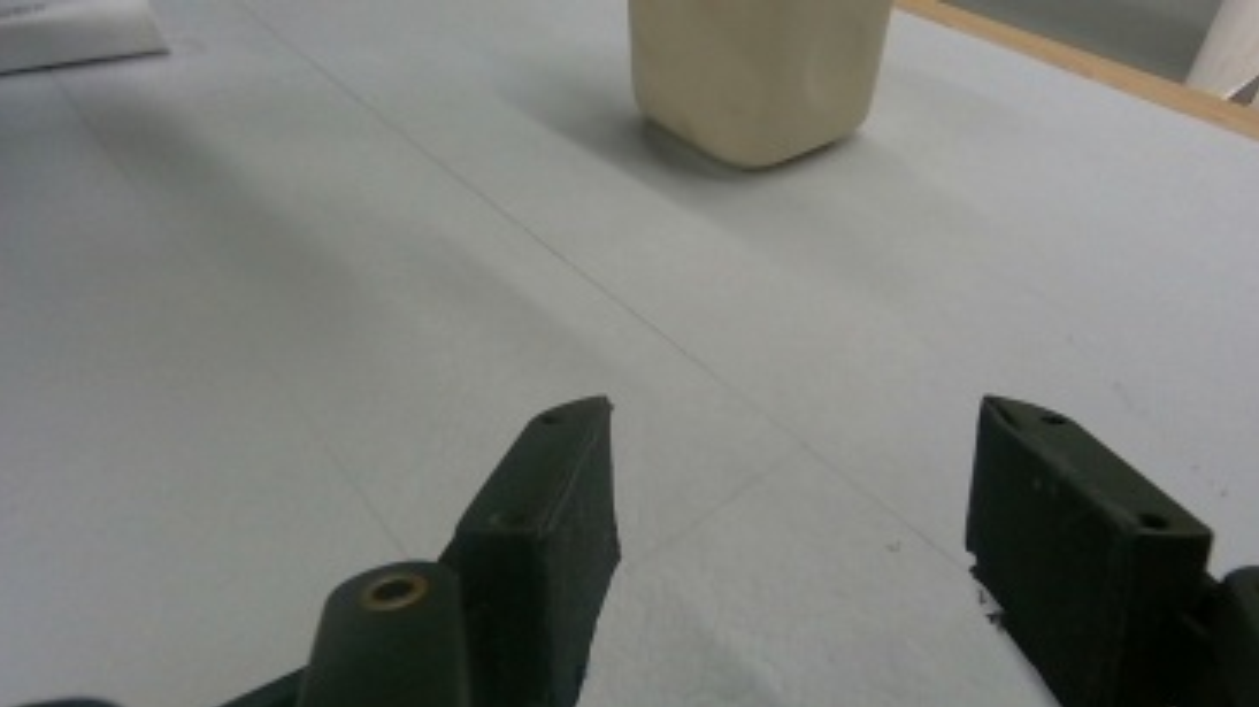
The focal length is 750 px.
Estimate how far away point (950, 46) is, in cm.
39.8
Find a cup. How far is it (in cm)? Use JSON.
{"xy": [757, 67], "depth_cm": 25.4}
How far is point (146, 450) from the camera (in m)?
0.18
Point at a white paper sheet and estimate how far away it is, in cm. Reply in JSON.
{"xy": [63, 36], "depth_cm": 31.9}
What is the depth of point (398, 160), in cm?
28.5
